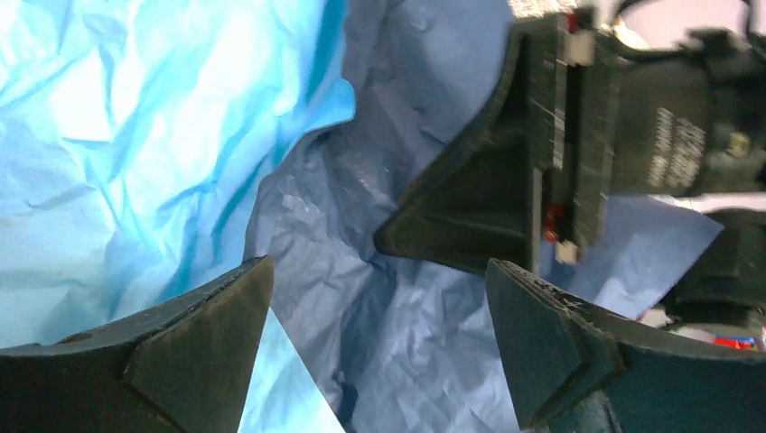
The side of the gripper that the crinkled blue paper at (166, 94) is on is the left.
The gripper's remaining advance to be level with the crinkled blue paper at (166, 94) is 4.3 centimetres.
